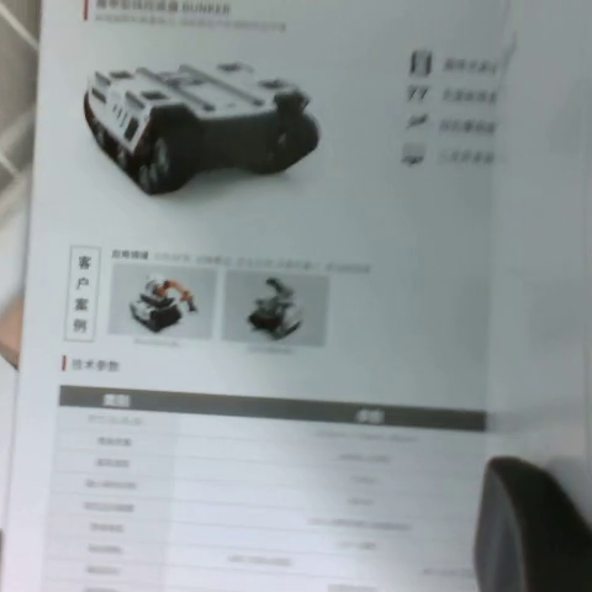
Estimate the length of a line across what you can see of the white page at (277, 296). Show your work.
Real size: about 16.1 cm
Edge pixels: (27, 289), (487, 303)
Apparent size = sqrt((487 - 27)^2 + (303 - 289)^2) = 460 px
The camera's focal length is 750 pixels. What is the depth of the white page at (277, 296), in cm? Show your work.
Depth = focal length * real size / apparent size = 750 * 16.1 / 460 = 26.3 cm
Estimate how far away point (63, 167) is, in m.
0.267
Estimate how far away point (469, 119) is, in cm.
26.3
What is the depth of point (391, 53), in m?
0.264
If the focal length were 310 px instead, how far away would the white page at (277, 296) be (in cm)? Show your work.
Depth = focal length * real size / apparent size = 310 * 16.1 / 460 = 10.8 cm
